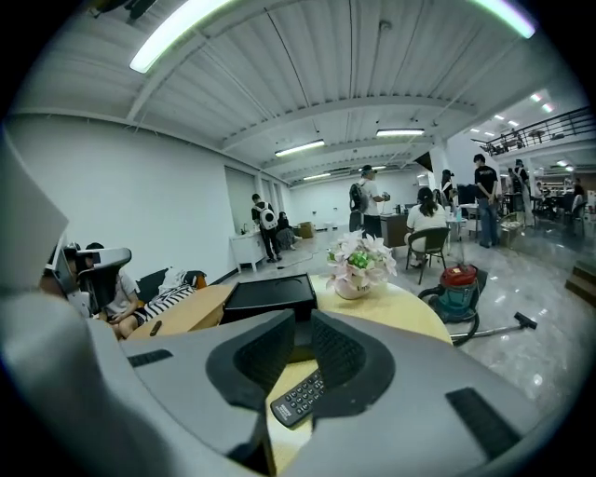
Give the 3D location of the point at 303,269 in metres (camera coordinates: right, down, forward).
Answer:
(0.056, 0.545, 2.579)

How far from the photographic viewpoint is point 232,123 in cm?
198.1

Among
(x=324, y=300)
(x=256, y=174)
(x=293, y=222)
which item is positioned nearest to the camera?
(x=324, y=300)

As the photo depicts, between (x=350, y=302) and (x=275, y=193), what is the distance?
5.244 m

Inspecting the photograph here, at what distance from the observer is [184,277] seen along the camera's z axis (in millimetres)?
1468

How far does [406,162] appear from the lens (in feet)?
13.997

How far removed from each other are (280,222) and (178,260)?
283.3 centimetres

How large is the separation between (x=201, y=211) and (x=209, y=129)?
156.6 centimetres

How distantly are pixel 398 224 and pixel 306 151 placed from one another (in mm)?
3275

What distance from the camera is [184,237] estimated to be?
1.867 meters

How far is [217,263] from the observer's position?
245.1 centimetres

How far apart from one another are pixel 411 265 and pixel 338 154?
4.058 metres

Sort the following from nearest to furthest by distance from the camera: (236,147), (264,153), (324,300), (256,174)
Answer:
(324,300), (236,147), (264,153), (256,174)

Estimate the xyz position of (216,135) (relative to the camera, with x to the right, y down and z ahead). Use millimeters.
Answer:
(-1665, -2090, 2178)

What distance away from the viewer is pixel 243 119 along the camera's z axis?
1.967 m

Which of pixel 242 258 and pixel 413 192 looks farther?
pixel 413 192

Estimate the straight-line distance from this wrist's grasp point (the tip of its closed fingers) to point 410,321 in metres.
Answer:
0.340

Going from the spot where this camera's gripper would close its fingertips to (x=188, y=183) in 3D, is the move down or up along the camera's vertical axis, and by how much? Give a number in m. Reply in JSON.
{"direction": "up", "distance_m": 1.042}

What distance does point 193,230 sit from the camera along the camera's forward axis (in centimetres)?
202.6

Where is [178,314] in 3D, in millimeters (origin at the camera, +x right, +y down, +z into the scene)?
(-927, 564, 799)

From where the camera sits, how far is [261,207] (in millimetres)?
2965

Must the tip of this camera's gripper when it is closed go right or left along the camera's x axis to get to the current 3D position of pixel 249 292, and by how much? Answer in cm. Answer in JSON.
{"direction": "left", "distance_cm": 14.7}

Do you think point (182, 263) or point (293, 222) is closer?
point (182, 263)

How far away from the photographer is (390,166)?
4.547m

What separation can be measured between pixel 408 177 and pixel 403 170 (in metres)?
0.344

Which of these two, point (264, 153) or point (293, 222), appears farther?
point (293, 222)

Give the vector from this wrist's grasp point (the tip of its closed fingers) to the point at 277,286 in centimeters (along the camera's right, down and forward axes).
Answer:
(-6.1, 8.9, 31.3)
